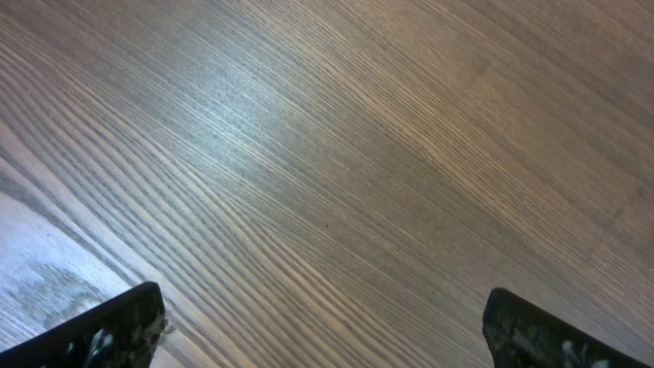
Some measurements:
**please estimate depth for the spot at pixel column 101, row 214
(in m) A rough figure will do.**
0.25 m

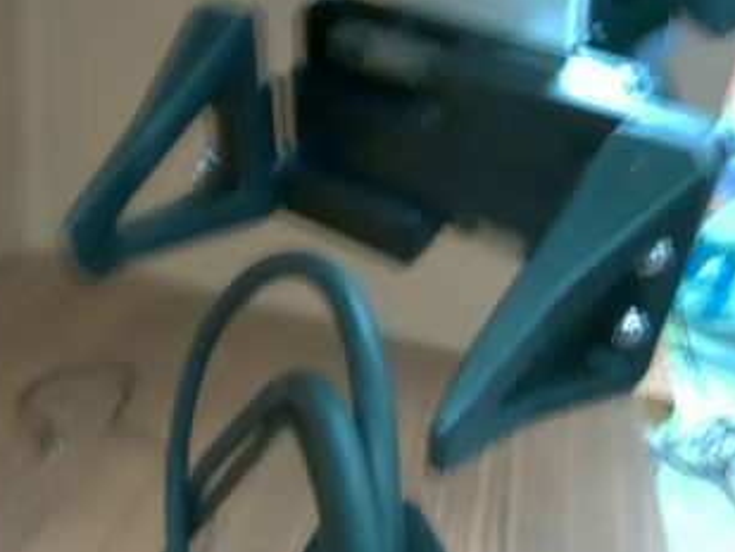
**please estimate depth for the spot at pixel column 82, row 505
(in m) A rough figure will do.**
0.63 m

